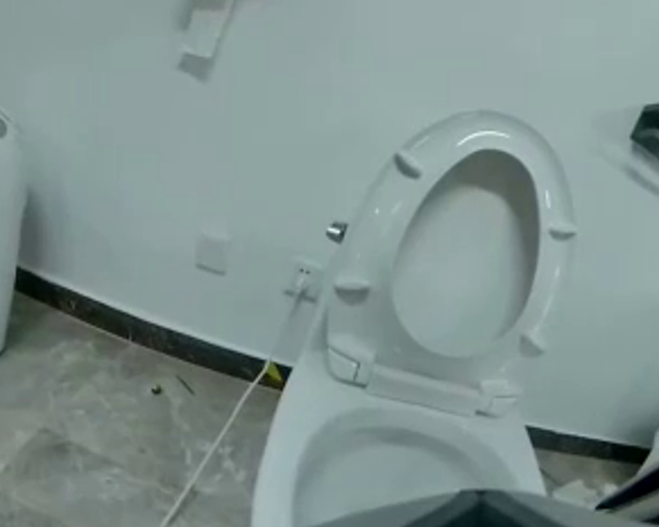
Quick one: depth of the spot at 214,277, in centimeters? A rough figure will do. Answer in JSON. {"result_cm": 99}
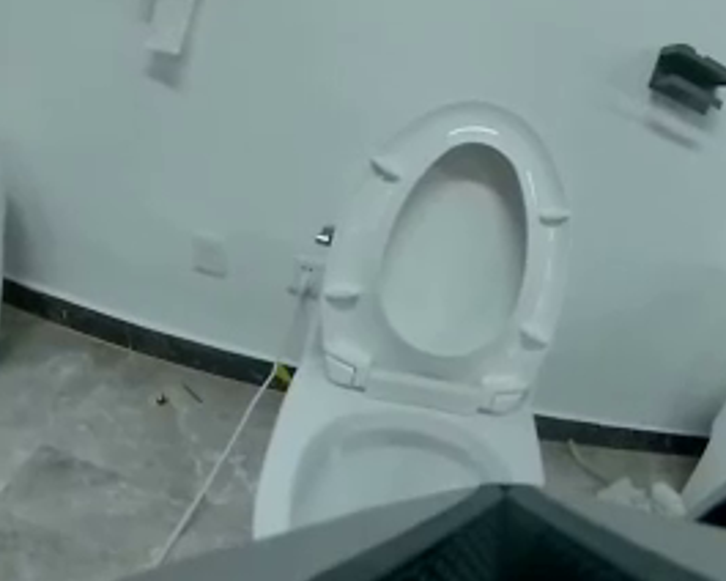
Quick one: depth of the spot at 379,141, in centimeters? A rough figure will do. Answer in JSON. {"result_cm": 89}
